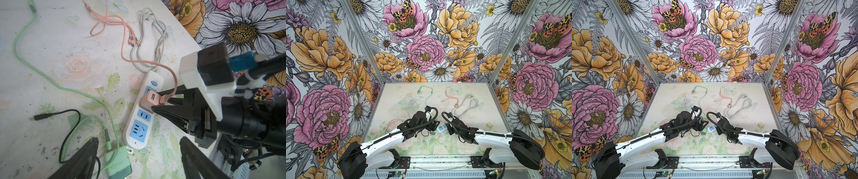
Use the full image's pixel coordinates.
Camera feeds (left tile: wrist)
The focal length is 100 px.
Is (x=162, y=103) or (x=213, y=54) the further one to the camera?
(x=162, y=103)

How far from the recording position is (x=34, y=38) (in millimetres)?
239

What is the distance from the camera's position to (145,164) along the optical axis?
0.710 feet

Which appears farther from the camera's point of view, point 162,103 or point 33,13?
point 33,13

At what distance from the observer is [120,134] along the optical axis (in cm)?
22.3

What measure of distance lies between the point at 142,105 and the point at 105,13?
0.345 metres

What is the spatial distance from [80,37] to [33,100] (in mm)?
184

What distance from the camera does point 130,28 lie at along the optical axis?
37.9 cm

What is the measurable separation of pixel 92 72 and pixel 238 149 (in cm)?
48.5

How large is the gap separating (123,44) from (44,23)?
0.209 meters

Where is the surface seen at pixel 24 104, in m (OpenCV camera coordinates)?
(-0.211, 0.031, 0.184)

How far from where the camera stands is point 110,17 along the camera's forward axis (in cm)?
36.9

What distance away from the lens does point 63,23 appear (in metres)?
0.285

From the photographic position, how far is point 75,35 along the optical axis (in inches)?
11.12

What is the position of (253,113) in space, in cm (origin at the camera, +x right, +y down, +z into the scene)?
(15.4, 3.4, 13.5)

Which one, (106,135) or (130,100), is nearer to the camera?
(106,135)

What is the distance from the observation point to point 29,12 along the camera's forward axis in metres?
0.260
